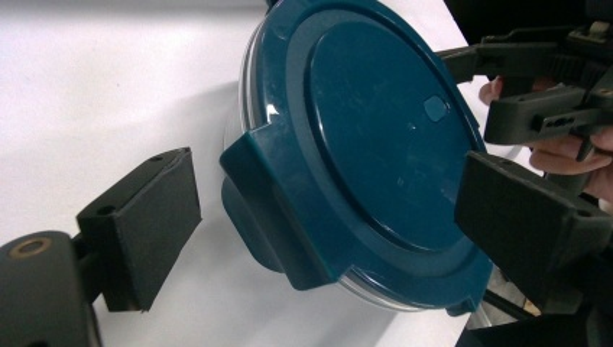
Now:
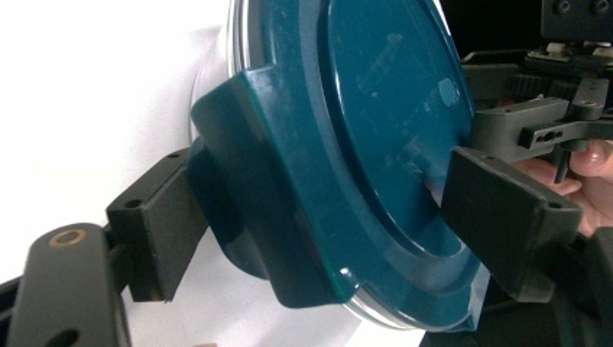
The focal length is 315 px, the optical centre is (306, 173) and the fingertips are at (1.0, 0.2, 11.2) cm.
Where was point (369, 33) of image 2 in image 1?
[347, 80]
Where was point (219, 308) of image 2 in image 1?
[260, 306]
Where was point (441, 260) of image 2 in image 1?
[438, 253]
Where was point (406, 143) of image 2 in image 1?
[392, 161]
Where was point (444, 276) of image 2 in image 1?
[441, 266]
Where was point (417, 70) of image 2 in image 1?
[399, 97]
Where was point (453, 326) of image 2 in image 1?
[451, 305]
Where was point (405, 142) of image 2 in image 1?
[390, 160]
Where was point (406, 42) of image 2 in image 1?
[387, 76]
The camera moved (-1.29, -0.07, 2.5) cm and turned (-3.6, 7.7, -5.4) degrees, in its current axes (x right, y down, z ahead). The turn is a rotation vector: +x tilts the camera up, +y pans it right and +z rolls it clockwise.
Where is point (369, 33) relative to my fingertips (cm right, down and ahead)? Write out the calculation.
Same point in image 1: (347, 80)
Lens distortion: small
Without the rotation = (347, 80) rotated by (3.6, -7.7, 5.4) degrees = (314, 61)
Parallax in x = 314 - 369 = -55 px
Pixels from centre = 314 - 306 = 8 px
Depth = (focal length * move right - pixels from centre * move ahead) / parallax = (315 * (-1.29) - 8 * 2.5) / (-55) = (-406.35 - 20) / (-55) = -426.35 / (-55) = 7.8 cm
Right of the camera = (x - centre x) * depth / focal length = (369 - 306) * 7.8 / 315 = 1.6 cm
Down from the camera = (y - centre y) * depth / focal length = (33 - 173) * 7.8 / 315 = -3.5 cm
Offset = (right, down, depth) - fingertips = (1.6, -3.5, 7.8) - (1.0, 0.2, 11.2) = (0.6, -3.7, -3.4) cm
Is that point where the fingertips would close? no
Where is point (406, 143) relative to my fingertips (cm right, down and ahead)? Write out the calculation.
Same point in image 1: (392, 161)
Lens distortion: small
Without the rotation = (392, 161) rotated by (3.6, -7.7, 5.4) degrees = (350, 148)
Parallax in x = 350 - 406 = -56 px
Pixels from centre = 350 - 306 = 44 px
Depth = (focal length * move right - pixels from centre * move ahead) / parallax = (315 * (-1.29) - 44 * 2.5) / (-56) = (-406.35 - 110) / (-56) = -516.35 / (-56) = 9.2 cm
Right of the camera = (x - centre x) * depth / focal length = (406 - 306) * 9.2 / 315 = 2.9 cm
Down from the camera = (y - centre y) * depth / focal length = (143 - 173) * 9.2 / 315 = -0.9 cm
Offset = (right, down, depth) - fingertips = (2.9, -0.9, 9.2) - (1.0, 0.2, 11.2) = (1.9, -1.1, -2.0) cm
Is that point where the fingertips would close? maybe
